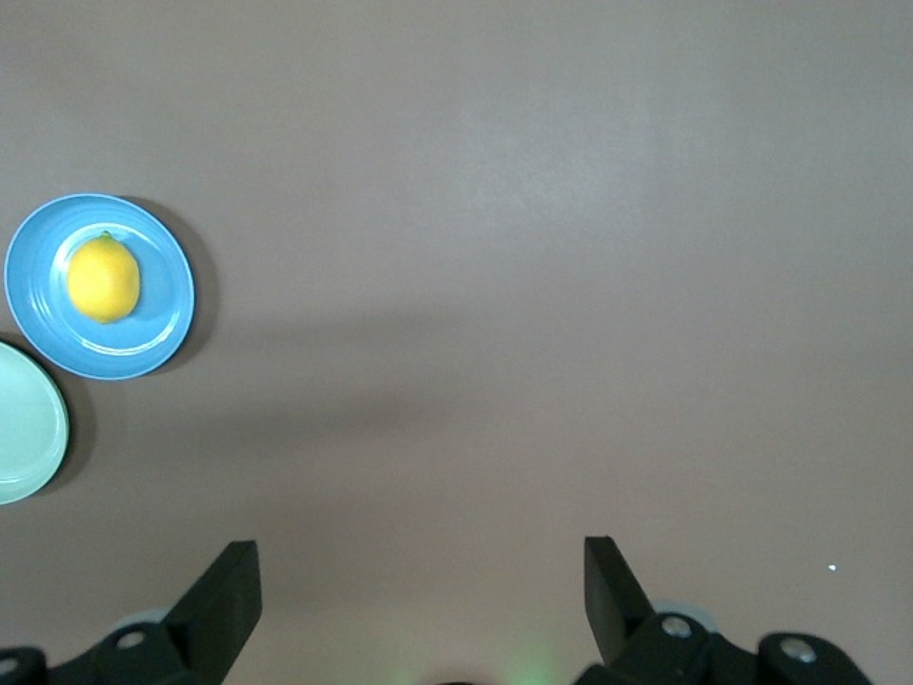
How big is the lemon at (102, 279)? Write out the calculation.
Actual size ~ 8.1 cm
Edges: (84, 242), (122, 318)
Size in pixels = sqrt((122 - 84)**2 + (318 - 242)**2) = 85 px
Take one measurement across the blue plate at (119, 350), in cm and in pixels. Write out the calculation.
Actual size ~ 19.8 cm
Edges: (99, 194), (99, 378)
Size in pixels = 378 - 194 = 184 px
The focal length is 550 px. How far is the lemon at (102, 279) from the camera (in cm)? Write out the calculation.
Distance = focal length * actual size / size in pixels = 550 * 8.1 / 85 = 52.4 cm
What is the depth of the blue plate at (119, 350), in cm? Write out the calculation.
Distance = focal length * actual size / size in pixels = 550 * 19.8 / 184 = 59.2 cm
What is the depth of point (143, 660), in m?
0.097
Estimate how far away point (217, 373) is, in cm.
62.7
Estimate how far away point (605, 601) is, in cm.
12.8
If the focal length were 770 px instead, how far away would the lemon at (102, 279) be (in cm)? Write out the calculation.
Distance = focal length * actual size / size in pixels = 770 * 8.1 / 85 = 73.4 cm
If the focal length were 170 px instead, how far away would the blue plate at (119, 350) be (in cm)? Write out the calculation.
Distance = focal length * actual size / size in pixels = 170 * 19.8 / 184 = 18.3 cm
